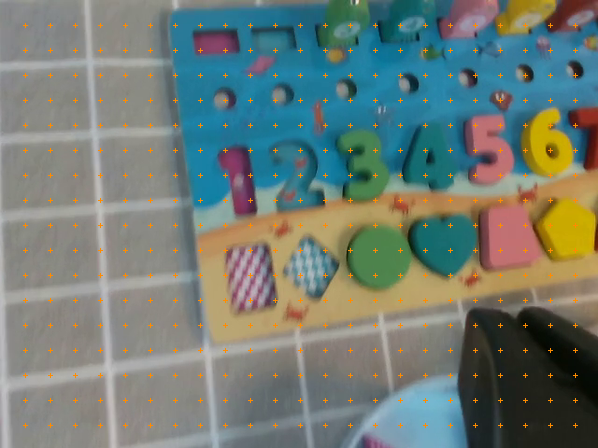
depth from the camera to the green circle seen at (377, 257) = 305 millimetres
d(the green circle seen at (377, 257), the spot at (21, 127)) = 197 millimetres
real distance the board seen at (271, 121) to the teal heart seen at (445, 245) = 118 millimetres
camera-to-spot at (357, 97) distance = 330 millimetres
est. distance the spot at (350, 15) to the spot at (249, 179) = 103 millimetres
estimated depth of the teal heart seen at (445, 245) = 313 millimetres
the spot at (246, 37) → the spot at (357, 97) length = 72 millimetres
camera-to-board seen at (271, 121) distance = 316 millimetres
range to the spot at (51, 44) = 308 millimetres
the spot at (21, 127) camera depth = 296 millimetres
